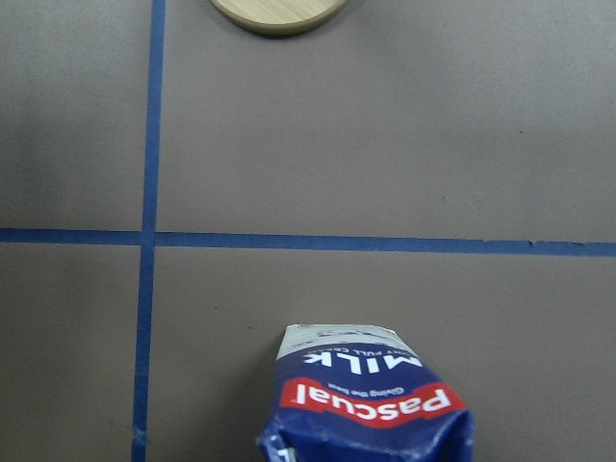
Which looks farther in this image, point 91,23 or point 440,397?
point 91,23

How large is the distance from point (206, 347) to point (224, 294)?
39 millimetres

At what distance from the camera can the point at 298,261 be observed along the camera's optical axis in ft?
1.017

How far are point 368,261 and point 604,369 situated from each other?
177 millimetres

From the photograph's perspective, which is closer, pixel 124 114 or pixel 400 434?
pixel 400 434

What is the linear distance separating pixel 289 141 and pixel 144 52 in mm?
122

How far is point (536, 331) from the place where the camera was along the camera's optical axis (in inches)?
12.05

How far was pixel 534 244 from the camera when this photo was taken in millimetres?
309

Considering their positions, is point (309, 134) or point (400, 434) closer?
point (400, 434)

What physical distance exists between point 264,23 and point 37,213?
0.678 feet

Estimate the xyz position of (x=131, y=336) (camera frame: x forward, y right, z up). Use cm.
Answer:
(30.9, -12.2, -7.1)

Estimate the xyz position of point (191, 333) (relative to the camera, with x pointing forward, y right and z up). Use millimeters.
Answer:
(308, -81, -69)

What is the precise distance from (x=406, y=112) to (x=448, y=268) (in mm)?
113

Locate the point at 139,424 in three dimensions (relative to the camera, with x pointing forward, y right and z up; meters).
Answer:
(0.305, -0.116, -0.131)

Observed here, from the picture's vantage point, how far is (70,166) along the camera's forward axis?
0.315 metres

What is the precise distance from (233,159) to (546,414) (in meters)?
0.277

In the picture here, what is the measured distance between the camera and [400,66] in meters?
0.317

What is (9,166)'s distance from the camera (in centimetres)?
31.6

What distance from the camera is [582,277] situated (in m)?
0.308

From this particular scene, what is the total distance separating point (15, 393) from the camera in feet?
1.008

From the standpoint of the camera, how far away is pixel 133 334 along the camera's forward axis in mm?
309
